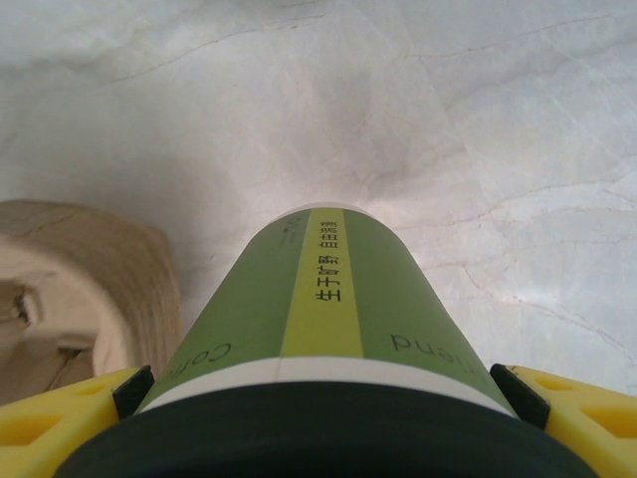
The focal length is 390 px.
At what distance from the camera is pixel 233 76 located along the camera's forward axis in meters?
0.192

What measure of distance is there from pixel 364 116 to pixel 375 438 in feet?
0.565

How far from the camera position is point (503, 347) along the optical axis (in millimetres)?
237

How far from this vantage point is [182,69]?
193 millimetres

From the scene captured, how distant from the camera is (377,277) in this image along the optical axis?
87 mm

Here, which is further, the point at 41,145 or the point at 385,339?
the point at 41,145

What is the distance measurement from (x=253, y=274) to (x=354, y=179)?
0.126 metres

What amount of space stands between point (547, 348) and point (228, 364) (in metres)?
0.238

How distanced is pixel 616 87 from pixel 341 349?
8.10 inches

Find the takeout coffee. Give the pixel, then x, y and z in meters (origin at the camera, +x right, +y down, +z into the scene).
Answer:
(328, 300), at (0.003, 0.011, 0.075)

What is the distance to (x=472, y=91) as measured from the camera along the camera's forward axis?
0.188 meters

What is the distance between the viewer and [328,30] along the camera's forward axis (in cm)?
18.3

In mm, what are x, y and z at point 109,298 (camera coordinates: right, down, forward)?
(-73, 21, 140)

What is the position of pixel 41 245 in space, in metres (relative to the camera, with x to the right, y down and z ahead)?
(-0.096, 0.002, 0.136)

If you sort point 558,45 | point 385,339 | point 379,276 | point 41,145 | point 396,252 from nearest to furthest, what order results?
point 385,339 → point 379,276 → point 396,252 → point 558,45 → point 41,145

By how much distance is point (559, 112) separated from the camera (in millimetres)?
189

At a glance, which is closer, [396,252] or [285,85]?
[396,252]

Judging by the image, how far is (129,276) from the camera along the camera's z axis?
0.497 ft
